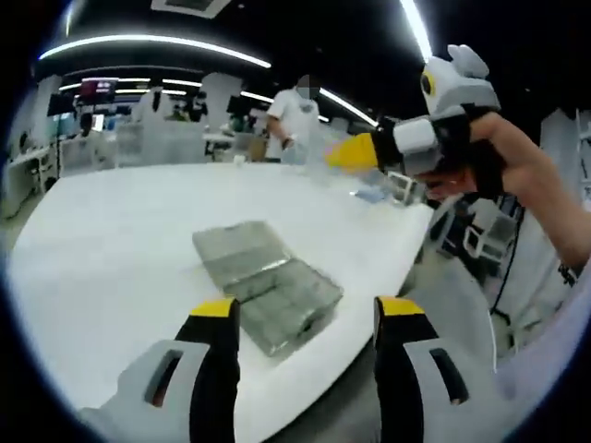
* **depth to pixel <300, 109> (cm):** 155
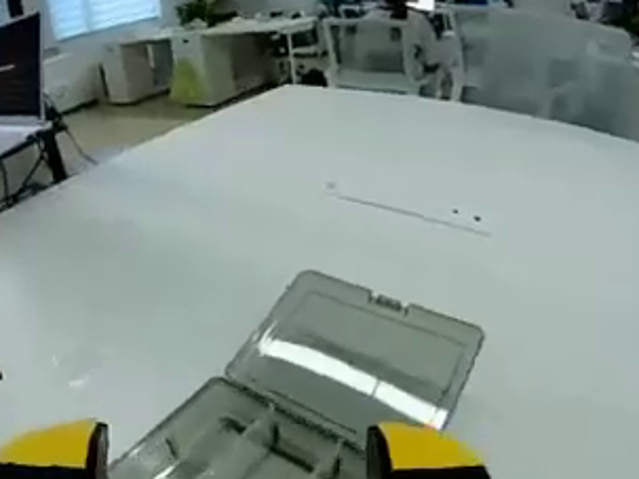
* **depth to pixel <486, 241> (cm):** 55
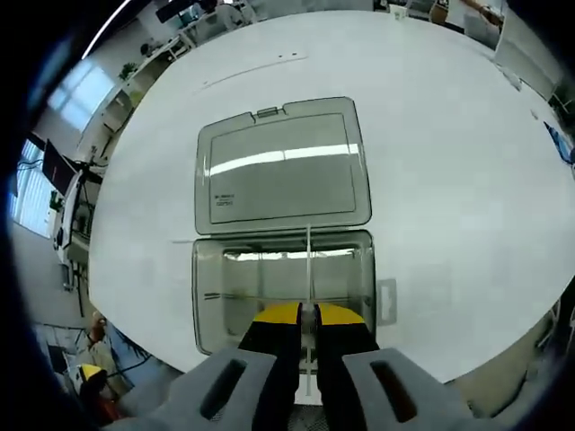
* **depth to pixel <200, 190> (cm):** 17
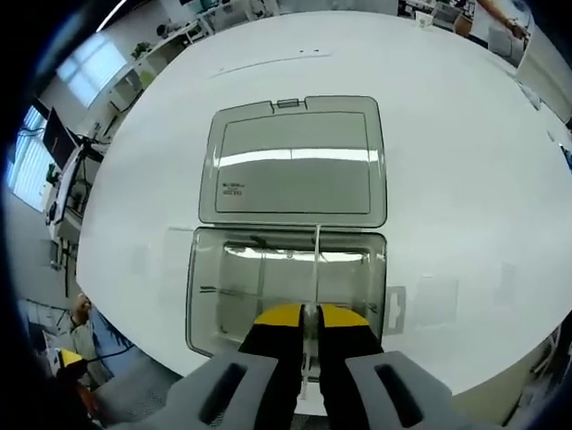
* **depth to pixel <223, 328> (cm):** 17
